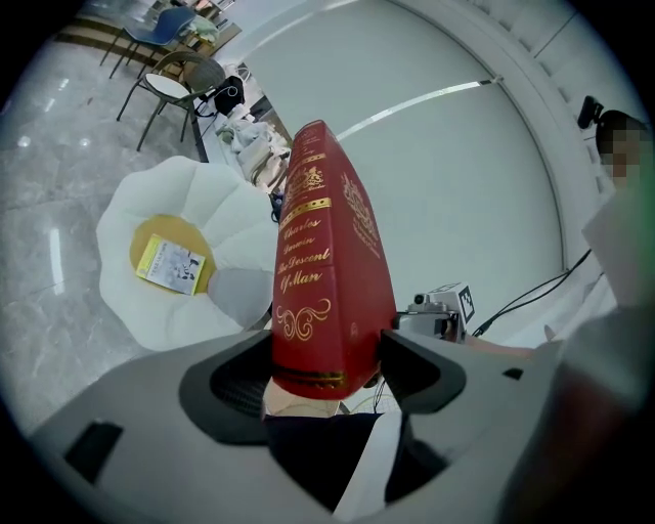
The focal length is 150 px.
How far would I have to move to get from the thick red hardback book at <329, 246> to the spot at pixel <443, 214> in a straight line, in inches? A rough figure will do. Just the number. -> 42
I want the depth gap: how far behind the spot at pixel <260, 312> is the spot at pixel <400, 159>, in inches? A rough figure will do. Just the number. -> 8
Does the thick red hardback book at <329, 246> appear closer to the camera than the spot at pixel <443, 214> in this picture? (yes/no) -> Yes.
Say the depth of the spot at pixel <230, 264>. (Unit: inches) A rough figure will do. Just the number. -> 26
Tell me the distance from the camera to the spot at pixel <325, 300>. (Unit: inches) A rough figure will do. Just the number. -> 3
